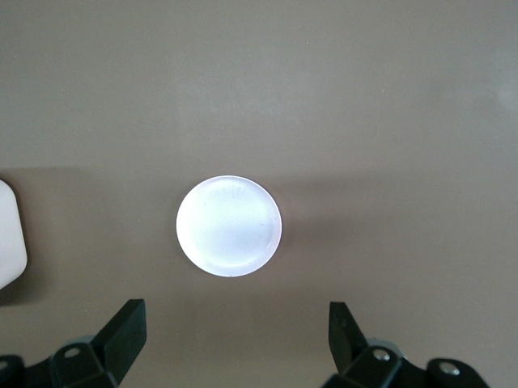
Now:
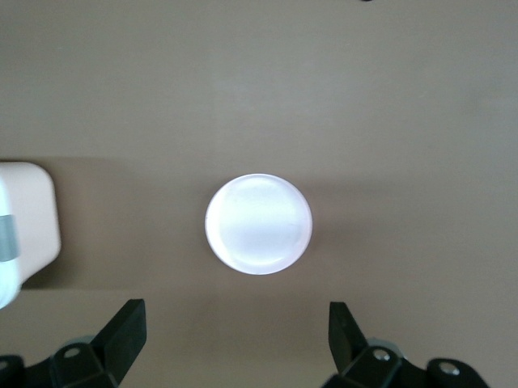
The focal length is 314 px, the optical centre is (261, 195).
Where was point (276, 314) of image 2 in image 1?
[253, 314]
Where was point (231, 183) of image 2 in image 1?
[198, 186]
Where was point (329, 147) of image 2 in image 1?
[295, 145]
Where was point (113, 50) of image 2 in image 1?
[70, 56]
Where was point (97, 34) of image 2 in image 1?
[52, 40]
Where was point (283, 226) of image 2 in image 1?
[255, 227]
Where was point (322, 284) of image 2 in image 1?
[297, 282]
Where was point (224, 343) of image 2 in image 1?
[203, 347]
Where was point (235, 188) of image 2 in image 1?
[204, 191]
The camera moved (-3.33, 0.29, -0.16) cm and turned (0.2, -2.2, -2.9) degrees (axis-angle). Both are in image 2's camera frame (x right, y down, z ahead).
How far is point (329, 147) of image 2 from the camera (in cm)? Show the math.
Match in image 1: (295, 145)
Lens distortion: small
Without the rotation = (295, 145) rotated by (-0.2, 2.2, 2.9) degrees = (310, 148)
Parallax in x = 310 - 329 = -19 px
Pixels from centre = 310 - 261 = 49 px
Depth = (focal length * move right - pixels from centre * move ahead) / parallax = (314 * (-3.33) - 49 * (-0.16)) / (-19) = (-1045.62 - (-7.84)) / (-19) = -1037.78 / (-19) = 54.6 cm
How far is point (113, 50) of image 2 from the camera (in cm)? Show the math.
Match in image 1: (70, 56)
Lens distortion: small
Without the rotation = (70, 56) rotated by (-0.2, 2.2, 2.9) degrees = (93, 51)
Parallax in x = 93 - 113 = -20 px
Pixels from centre = 93 - 261 = -168 px
Depth = (focal length * move right - pixels from centre * move ahead) / parallax = (314 * (-3.33) - (-168) * (-0.16)) / (-20) = (-1045.62 - 26.88) / (-20) = -1072.5 / (-20) = 53.6 cm
